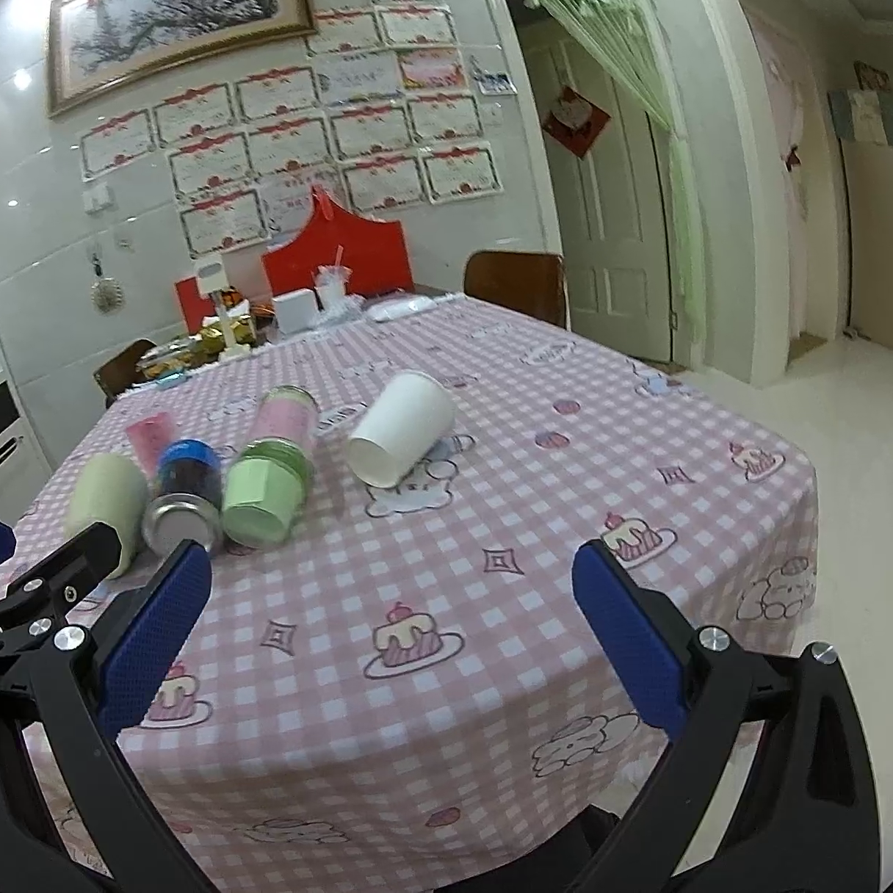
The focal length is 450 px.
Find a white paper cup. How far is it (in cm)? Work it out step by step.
Position in the image: (414, 410)
Endpoints: (353, 472), (440, 385)
Apparent span = √((440 − 353)² + (472 − 385)²) = 123 px
Physical span ≈ 10.5 cm
Depth = focal length × physical span ÷ apparent span = 450 × 10.5 ÷ 123 = 38.4 cm
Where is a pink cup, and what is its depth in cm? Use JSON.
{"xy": [153, 433], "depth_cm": 45.3}
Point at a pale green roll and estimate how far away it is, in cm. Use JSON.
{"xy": [112, 487], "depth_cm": 33.5}
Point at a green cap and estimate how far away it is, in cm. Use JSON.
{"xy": [264, 493], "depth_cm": 30.8}
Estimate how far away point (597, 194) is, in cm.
204.4
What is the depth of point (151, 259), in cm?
126.2
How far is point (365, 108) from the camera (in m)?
1.256
